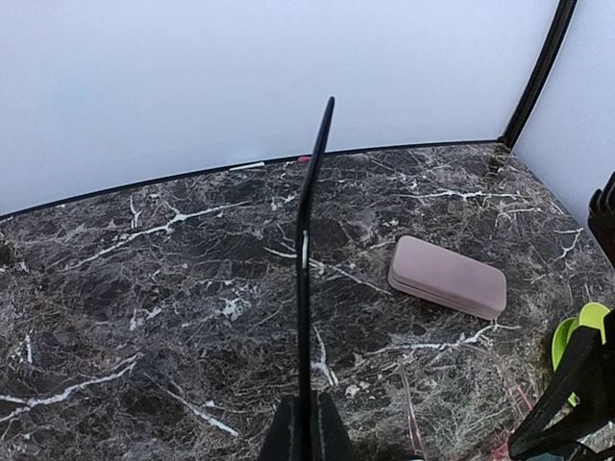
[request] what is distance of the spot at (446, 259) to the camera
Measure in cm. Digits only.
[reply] 39.6
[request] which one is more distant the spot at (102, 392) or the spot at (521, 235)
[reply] spot at (521, 235)
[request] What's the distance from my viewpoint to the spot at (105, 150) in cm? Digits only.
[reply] 43.9
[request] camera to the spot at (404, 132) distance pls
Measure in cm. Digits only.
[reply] 62.4
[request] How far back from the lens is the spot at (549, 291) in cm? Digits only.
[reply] 41.0
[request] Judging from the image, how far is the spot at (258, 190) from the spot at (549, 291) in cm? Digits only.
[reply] 48.7
